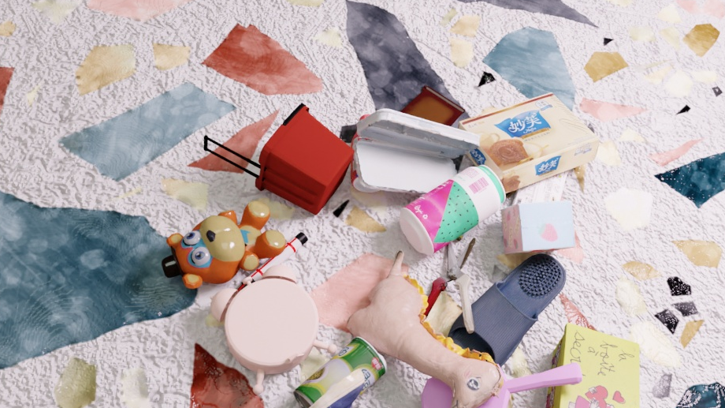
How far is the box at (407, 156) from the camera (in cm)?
118.9
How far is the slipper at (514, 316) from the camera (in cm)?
112.3
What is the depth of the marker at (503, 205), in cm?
124.1
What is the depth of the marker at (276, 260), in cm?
111.7
